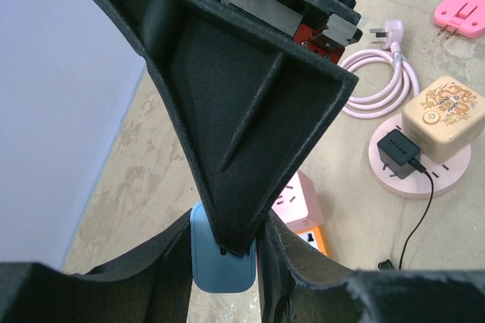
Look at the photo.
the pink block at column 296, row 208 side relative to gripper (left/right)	right
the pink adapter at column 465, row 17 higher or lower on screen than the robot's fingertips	higher
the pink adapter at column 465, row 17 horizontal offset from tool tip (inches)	11.1 right
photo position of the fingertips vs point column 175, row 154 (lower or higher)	lower
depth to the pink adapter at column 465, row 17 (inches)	14.1
